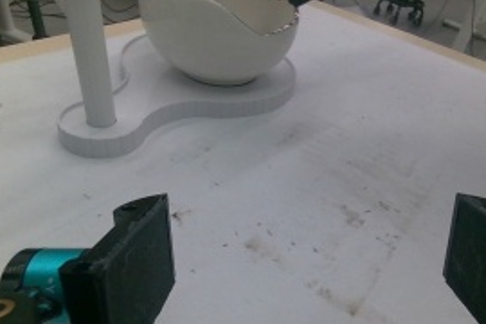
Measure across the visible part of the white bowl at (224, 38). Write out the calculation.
True size ≈ 11.7 cm
Edge pixels: (152, 41), (292, 41)
Size in pixels = 292 - 152 = 140 px
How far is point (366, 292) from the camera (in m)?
0.220
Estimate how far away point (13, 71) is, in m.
0.339
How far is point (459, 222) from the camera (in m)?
0.106
